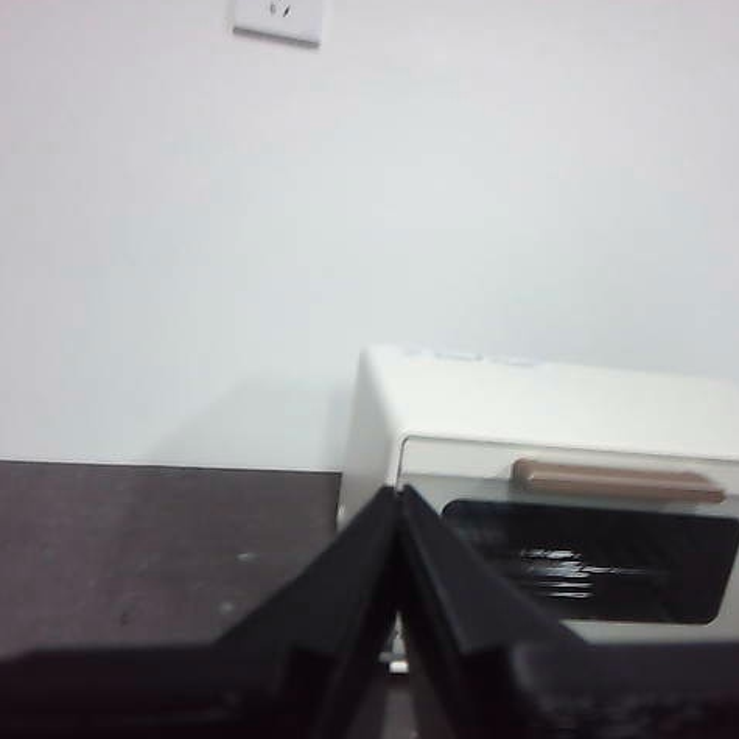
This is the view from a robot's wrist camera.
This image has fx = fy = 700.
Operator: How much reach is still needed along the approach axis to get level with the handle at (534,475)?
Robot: The handle at (534,475) is 282 mm ahead.
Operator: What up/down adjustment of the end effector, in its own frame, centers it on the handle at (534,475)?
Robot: Shift 146 mm down.
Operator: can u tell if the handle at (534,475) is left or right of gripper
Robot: For the handle at (534,475), it's right.
